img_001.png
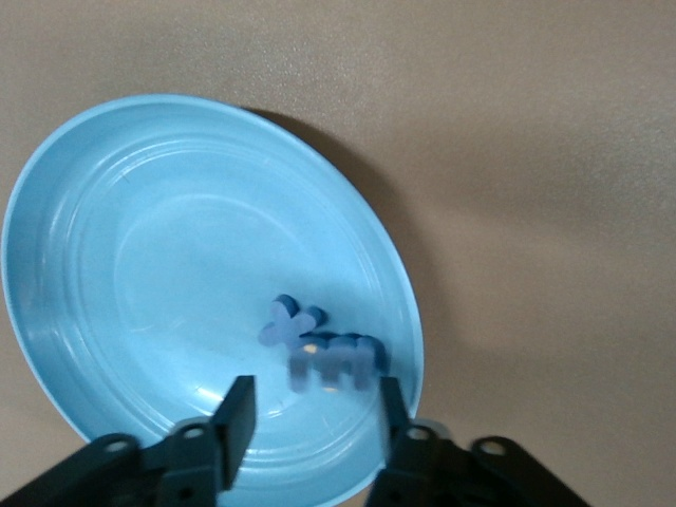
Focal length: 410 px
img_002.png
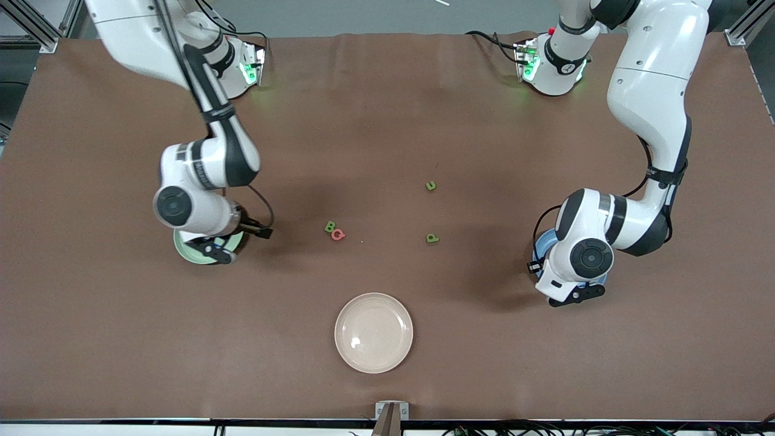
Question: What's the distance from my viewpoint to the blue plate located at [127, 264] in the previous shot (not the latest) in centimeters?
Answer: 20.0 centimetres

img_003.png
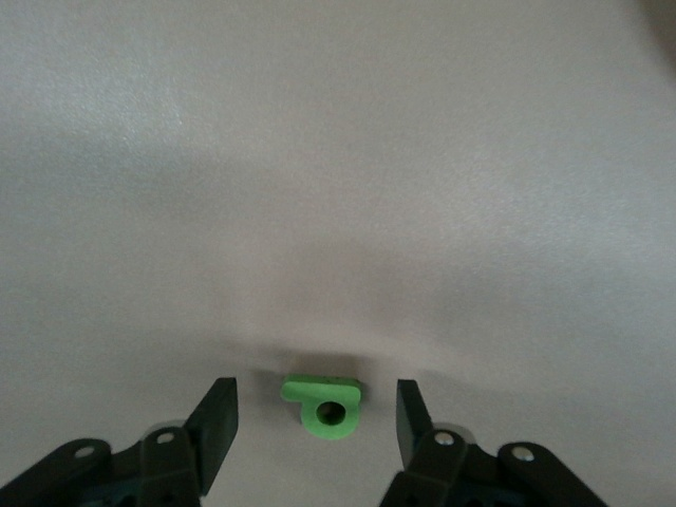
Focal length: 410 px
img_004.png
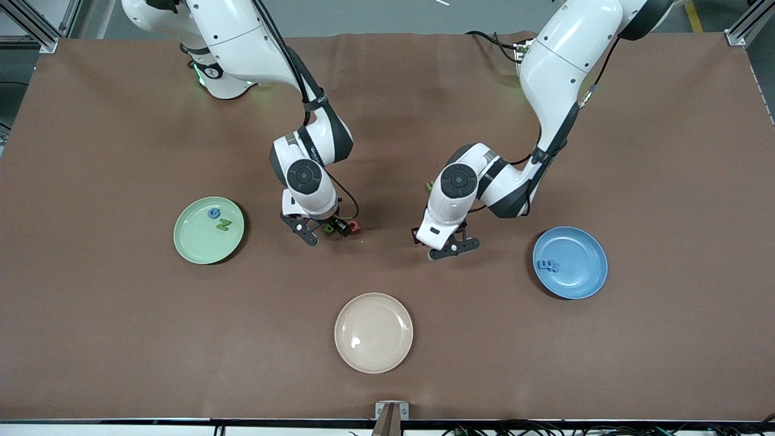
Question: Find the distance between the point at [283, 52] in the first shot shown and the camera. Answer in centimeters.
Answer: 15.6 centimetres

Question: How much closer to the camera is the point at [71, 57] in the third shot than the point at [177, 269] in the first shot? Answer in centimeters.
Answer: 4.6 centimetres

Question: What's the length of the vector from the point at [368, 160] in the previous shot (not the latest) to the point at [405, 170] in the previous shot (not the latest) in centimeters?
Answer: 1.5 centimetres

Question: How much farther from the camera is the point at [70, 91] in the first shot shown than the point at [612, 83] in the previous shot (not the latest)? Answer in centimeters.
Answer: 2.6 centimetres

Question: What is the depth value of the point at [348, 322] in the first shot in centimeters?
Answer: 17.9 centimetres

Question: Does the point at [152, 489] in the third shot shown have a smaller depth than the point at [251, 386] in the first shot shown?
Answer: yes

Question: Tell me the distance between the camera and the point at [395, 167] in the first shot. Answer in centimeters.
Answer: 15.9 centimetres

